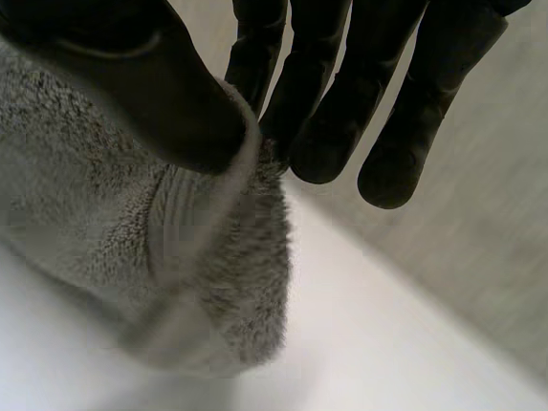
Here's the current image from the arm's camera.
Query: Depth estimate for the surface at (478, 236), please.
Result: 0.615 meters.
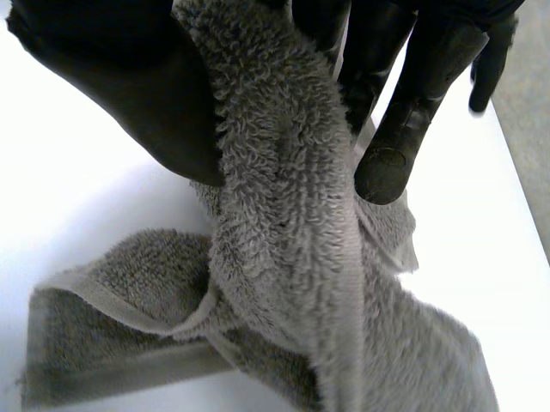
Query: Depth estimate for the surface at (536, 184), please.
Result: 0.658 meters.
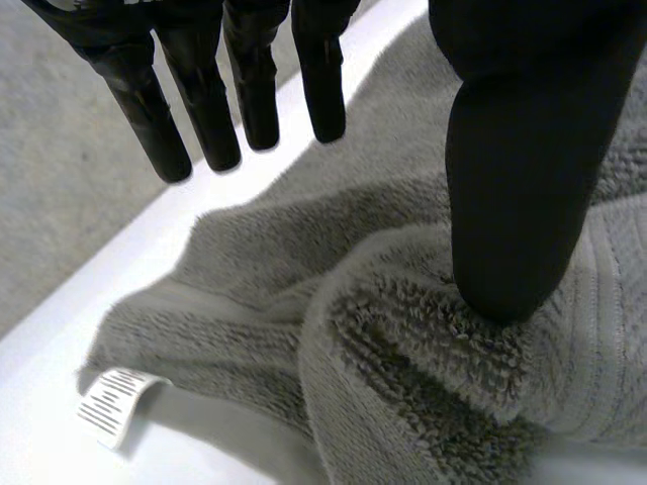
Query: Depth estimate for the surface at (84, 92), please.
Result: 0.500 meters.
